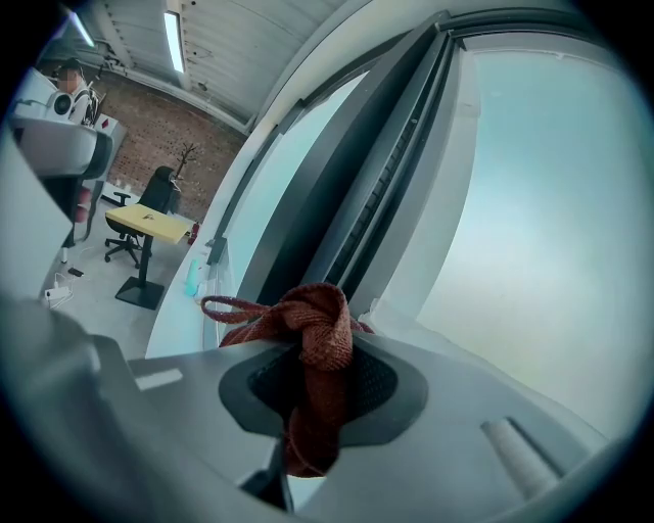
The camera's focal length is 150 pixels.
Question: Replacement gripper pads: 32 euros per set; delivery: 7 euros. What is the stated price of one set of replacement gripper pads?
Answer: 32 euros per set

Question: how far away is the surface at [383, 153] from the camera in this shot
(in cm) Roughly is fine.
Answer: 13 centimeters

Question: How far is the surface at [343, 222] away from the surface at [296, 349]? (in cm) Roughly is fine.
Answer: 11 centimeters

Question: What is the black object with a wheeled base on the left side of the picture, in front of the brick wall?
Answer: It is a black office chair.

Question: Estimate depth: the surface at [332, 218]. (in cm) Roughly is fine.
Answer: 15 centimeters

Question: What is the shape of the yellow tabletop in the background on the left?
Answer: The yellow tabletop is rectangular.

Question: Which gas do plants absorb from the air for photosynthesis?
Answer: Carbon dioxide

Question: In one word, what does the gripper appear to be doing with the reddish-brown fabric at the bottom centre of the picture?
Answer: Holding

